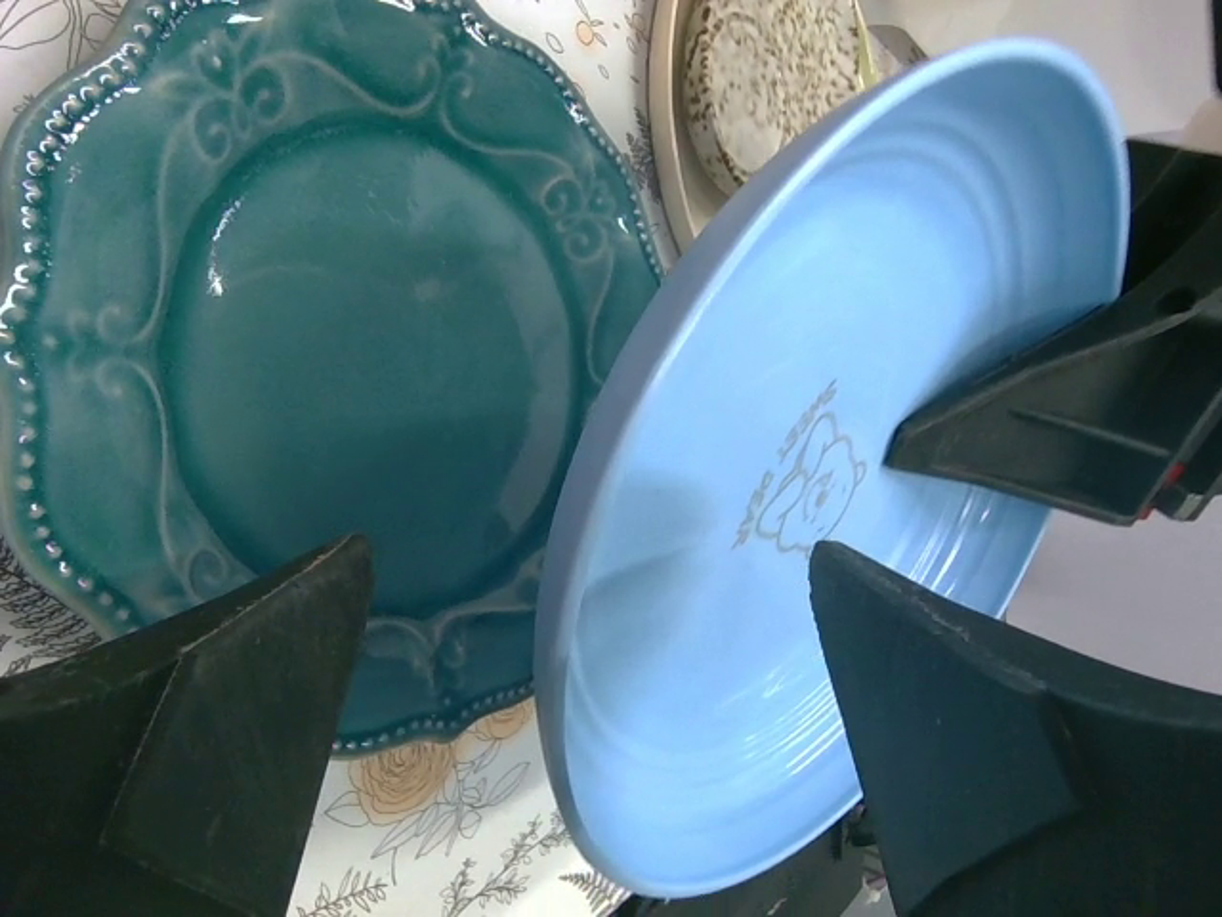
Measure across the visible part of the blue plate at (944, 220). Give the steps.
True span ~ 17.3 cm
Edge pixels: (615, 877), (1031, 43)
Span in the image = sqrt((1031 - 615)**2 + (877 - 43)**2) = 932 px
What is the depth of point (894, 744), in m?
0.109
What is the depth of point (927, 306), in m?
0.182
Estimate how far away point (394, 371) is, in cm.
21.0
